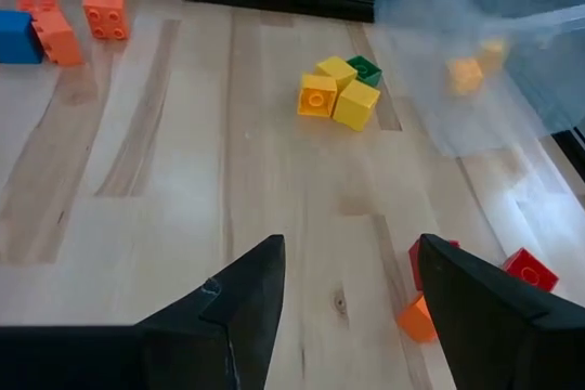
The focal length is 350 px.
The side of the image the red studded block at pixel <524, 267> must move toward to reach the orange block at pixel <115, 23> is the left.
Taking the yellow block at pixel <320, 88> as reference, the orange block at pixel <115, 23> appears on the left side in the photo.
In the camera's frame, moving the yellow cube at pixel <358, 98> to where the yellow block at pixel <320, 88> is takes 1.3 in left, 0.3 in up and 0.2 in back.
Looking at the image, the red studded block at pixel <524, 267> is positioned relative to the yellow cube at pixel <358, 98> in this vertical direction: down.
